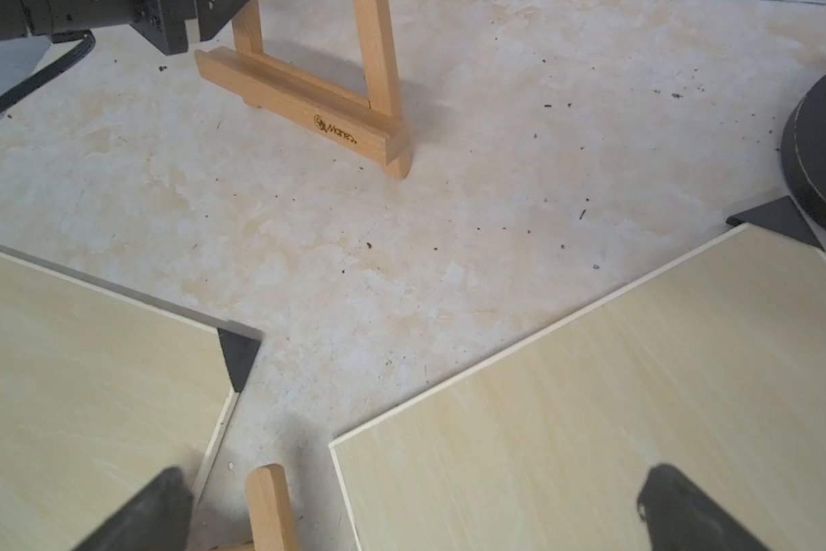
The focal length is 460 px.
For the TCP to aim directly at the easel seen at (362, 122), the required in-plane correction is 4 cm left and 0 cm up.
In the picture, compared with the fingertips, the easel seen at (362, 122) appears higher.
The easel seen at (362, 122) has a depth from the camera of 29 cm.
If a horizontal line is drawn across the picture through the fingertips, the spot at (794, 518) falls below it.
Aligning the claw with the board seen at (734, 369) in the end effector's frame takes 17 cm right and 9 cm down.
